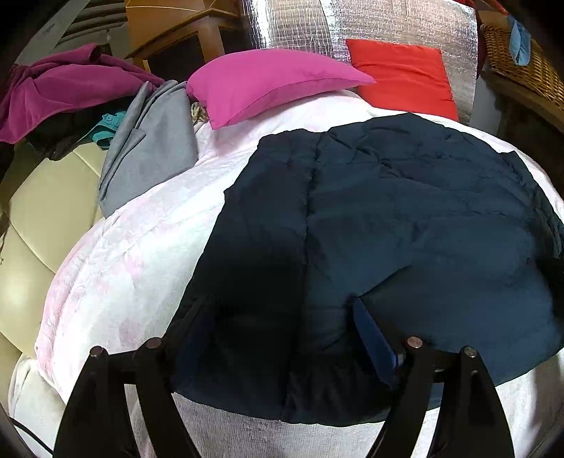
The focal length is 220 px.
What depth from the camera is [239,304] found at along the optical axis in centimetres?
12.0

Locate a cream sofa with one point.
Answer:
[42, 211]

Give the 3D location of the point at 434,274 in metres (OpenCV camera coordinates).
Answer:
(0.092, 0.021, 0.105)

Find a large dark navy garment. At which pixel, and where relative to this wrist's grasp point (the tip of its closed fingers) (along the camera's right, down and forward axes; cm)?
(405, 229), offset (8.4, -4.2, -0.1)

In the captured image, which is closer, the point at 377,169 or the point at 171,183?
the point at 377,169

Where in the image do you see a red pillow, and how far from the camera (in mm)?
(402, 73), 502 mm

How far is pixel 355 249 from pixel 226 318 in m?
0.088

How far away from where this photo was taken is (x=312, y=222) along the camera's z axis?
155 millimetres

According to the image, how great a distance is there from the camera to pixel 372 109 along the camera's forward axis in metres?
0.460

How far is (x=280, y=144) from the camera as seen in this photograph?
239 mm

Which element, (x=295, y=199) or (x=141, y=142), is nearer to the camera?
(x=295, y=199)

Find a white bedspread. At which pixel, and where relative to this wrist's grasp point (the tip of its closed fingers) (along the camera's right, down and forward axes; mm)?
(134,254), offset (-204, -16, 119)

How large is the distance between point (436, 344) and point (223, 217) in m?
0.172

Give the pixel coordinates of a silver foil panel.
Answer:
(352,25)

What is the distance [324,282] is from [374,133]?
185mm

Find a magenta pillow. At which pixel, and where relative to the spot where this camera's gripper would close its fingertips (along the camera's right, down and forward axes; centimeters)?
(267, 84), offset (-2.5, -32.8, 19.8)

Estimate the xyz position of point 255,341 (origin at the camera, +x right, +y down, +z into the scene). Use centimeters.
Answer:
(-1.4, 5.4, 10.7)

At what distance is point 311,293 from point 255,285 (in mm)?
34

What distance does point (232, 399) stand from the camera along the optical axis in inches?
3.55

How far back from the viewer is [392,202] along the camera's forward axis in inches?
5.80

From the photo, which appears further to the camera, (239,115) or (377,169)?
(239,115)

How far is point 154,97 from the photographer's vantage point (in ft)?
1.371

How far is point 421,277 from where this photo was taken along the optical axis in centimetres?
10.7
